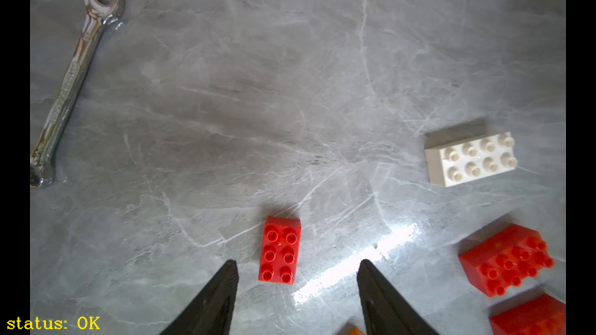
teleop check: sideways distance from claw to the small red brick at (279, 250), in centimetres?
left by 1.4
